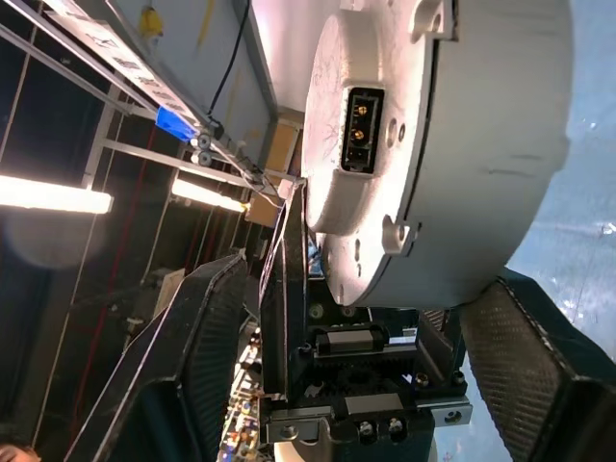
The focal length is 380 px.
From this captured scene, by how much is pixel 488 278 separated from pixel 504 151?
2.8 cm

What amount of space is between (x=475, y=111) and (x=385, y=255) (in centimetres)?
2.9

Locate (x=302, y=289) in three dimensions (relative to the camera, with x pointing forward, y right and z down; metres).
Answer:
(0.117, 0.000, 0.017)

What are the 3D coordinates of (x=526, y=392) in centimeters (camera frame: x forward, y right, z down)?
(6.7, 4.0, 2.8)

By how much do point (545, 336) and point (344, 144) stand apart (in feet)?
0.162

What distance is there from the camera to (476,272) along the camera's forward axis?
7.6 cm

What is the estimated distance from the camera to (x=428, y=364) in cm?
12.4

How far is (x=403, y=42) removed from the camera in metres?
0.067

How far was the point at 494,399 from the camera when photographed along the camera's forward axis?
0.076 meters

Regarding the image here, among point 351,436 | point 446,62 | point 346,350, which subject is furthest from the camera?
point 346,350

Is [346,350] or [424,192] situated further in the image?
[346,350]

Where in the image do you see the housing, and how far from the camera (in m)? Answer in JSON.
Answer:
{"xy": [500, 144], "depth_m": 0.062}

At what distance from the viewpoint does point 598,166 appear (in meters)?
0.221

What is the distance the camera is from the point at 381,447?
0.108 metres

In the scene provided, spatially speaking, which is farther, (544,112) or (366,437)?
(366,437)

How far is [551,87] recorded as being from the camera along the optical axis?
59 millimetres

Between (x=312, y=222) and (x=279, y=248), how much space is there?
25 mm

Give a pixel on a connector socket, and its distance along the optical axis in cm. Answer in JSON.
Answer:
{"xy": [365, 126], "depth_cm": 7.4}

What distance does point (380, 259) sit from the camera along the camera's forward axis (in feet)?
0.232
